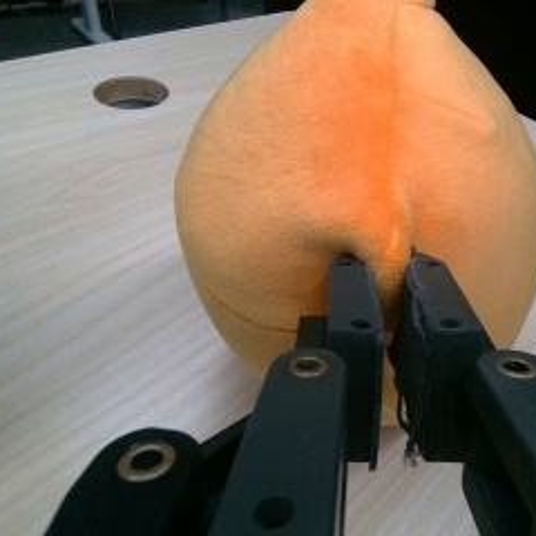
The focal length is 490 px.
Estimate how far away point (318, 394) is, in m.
0.07
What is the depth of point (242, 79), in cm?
11.7
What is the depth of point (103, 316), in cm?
20.5
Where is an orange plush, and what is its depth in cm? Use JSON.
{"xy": [360, 155], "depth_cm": 10.5}
